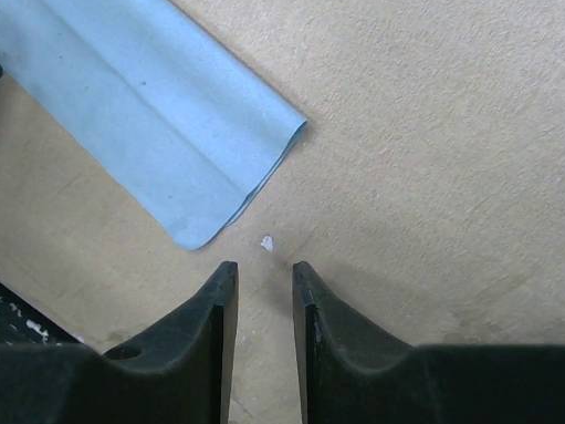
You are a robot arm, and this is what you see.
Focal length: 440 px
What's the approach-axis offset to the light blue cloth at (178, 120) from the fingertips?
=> That'd be 5.5 cm.
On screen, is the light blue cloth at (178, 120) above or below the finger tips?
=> The light blue cloth at (178, 120) appears above the finger tips in the picture.
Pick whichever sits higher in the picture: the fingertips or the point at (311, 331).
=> In the picture, the fingertips appear higher than the point at (311, 331).
